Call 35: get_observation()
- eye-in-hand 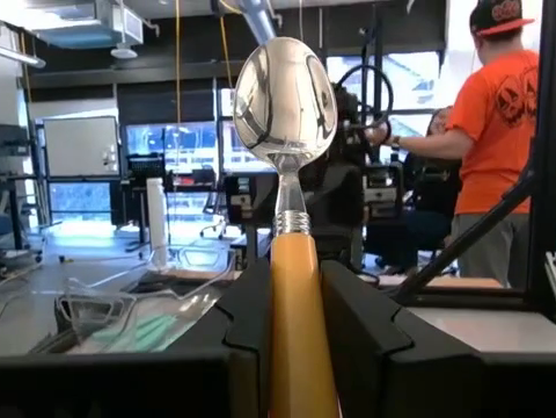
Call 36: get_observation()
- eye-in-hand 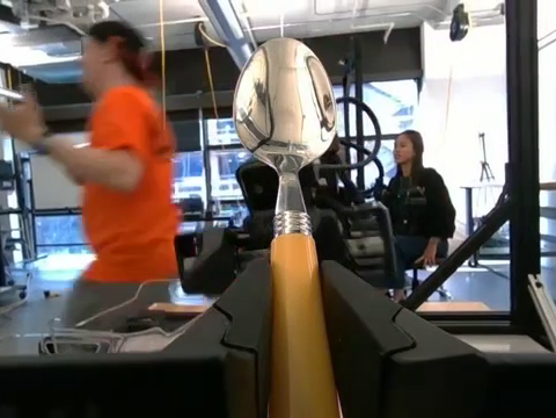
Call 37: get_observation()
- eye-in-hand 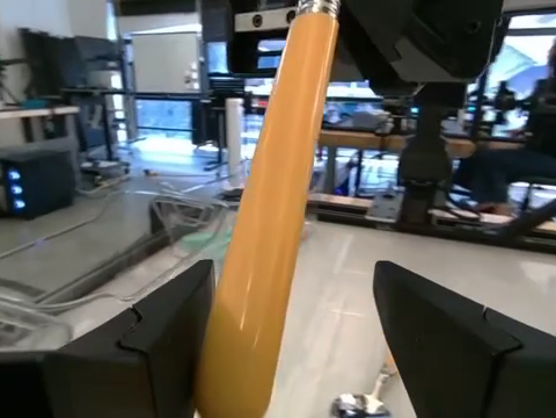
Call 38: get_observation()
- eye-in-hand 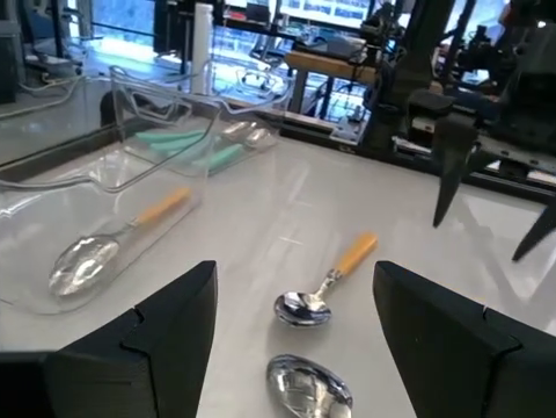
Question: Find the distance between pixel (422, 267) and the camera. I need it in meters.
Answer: around 0.39 meters

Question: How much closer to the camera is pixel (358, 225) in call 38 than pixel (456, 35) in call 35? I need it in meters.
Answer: 3.88 meters

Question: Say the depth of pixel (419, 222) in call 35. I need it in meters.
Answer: around 2.19 meters

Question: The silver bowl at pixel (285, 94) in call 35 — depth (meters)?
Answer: around 0.13 meters

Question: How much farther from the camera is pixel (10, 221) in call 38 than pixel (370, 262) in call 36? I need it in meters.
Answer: 0.06 meters

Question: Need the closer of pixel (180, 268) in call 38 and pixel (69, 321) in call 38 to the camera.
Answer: pixel (69, 321) in call 38

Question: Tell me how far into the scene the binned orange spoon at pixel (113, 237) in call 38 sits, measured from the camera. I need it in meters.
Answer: around 0.33 meters

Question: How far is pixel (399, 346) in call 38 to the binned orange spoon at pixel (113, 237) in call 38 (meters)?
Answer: around 0.30 meters

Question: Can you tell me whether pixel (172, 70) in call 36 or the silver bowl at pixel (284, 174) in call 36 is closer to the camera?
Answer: the silver bowl at pixel (284, 174) in call 36

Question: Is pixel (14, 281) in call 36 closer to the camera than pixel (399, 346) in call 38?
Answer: no

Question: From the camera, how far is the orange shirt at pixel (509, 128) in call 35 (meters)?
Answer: around 1.31 meters

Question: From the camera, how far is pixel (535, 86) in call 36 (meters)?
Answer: around 0.63 meters

